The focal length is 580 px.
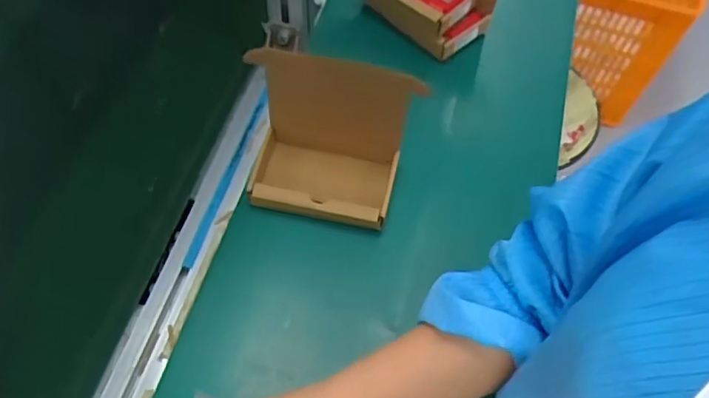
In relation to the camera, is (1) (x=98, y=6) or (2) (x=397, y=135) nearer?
(2) (x=397, y=135)

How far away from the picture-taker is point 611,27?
5.148 feet

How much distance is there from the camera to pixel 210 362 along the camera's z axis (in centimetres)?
49.6

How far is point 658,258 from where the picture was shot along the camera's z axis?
10.09 inches

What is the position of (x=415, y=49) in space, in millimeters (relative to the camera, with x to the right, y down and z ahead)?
(74, -181, 703)

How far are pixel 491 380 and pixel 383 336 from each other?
0.165 metres

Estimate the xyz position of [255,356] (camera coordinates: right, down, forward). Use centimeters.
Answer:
(-8.5, 13.6, 50.0)

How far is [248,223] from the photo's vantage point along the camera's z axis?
54.9cm

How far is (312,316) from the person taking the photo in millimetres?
515

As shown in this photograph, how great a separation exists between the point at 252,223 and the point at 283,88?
13.1 centimetres

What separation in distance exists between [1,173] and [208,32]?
1.032 ft

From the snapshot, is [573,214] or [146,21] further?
[146,21]

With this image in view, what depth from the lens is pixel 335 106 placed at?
55.8 centimetres

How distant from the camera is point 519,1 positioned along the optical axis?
662mm

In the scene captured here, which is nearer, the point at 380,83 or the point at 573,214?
the point at 573,214

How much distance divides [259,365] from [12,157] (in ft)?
1.469

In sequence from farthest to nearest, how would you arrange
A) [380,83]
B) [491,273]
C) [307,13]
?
[307,13]
[380,83]
[491,273]

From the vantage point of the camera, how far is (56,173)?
28.94 inches

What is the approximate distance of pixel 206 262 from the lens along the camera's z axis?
0.536 m

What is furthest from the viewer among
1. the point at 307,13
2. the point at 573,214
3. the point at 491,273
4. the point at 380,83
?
the point at 307,13

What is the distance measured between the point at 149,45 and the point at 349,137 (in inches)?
12.31

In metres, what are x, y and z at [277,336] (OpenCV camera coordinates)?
(-0.067, 0.120, 0.503)

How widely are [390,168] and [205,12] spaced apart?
303 mm
